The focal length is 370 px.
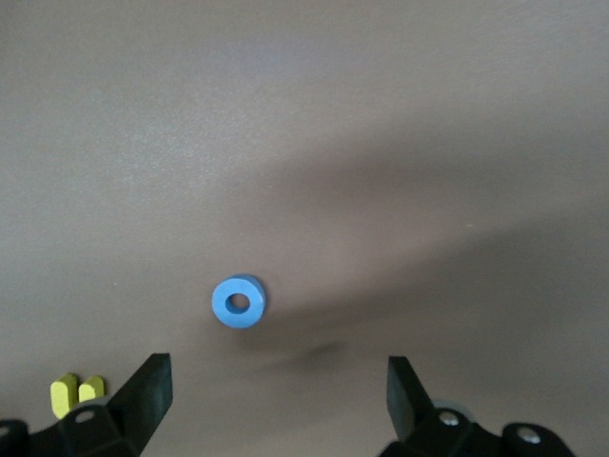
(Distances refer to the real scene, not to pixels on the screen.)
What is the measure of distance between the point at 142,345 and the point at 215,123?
116 mm

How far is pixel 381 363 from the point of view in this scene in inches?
7.18

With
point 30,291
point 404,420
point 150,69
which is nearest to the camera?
point 404,420

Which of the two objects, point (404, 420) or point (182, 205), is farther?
point (182, 205)

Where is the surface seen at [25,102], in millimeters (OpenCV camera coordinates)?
(-126, -57, 163)

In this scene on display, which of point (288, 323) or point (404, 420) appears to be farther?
point (288, 323)

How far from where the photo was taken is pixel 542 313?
174 millimetres

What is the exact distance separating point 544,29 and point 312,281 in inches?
5.72

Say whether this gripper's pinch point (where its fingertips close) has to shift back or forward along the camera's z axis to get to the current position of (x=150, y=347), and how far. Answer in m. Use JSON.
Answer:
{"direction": "forward", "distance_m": 0.021}

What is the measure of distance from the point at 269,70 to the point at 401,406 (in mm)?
141

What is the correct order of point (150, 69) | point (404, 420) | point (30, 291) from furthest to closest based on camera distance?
point (30, 291) > point (150, 69) > point (404, 420)

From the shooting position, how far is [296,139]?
16.2cm

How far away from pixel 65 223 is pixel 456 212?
7.20 inches

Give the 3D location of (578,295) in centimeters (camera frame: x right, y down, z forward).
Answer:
(12.8, 3.1, 17.2)

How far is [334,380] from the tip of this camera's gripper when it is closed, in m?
0.036

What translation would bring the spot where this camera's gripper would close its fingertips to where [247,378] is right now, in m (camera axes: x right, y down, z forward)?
(-0.019, 0.016, 0.023)

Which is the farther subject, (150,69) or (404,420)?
(150,69)

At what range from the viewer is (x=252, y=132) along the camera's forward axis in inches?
6.40

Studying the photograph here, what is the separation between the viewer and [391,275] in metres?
0.173

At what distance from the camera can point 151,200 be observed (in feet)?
0.559

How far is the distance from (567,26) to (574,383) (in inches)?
6.47

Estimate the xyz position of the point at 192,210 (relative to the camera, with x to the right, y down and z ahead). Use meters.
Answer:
(-0.053, -0.009, 0.170)

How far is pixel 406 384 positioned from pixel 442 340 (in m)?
0.065

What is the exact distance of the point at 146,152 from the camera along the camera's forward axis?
0.166 m

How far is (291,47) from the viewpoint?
15.5cm

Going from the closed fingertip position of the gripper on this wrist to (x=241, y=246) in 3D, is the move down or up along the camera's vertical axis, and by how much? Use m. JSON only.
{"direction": "up", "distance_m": 0.052}

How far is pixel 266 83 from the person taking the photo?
0.519ft
